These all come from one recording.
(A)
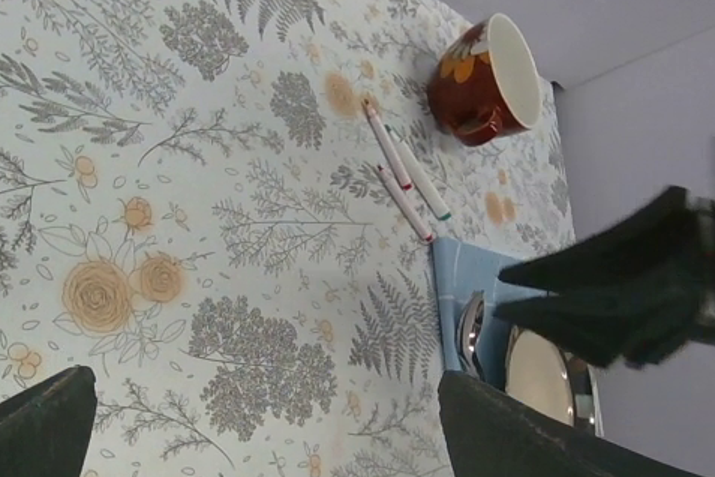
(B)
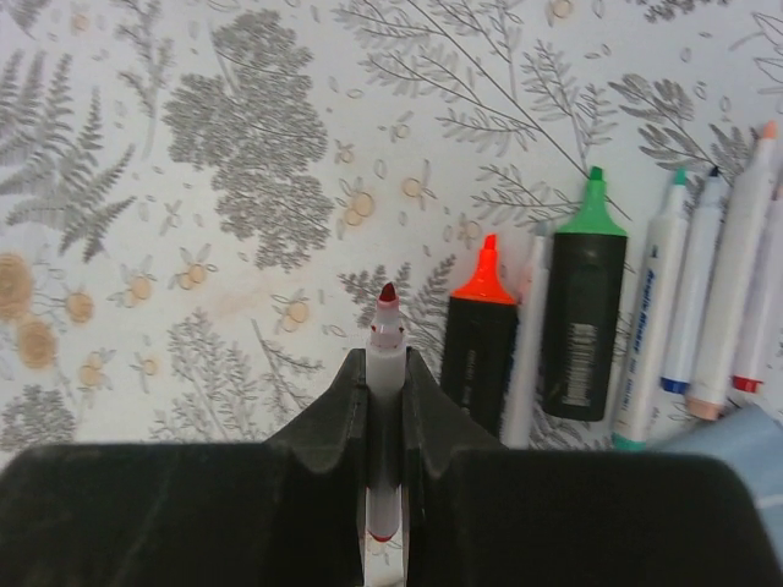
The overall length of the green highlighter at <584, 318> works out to ninety-nine millimetres.
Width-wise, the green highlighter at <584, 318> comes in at twenty-six millimetres.
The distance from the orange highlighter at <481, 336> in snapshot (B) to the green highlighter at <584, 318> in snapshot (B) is forty millimetres.
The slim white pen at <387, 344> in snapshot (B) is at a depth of one hundred eleven millimetres.
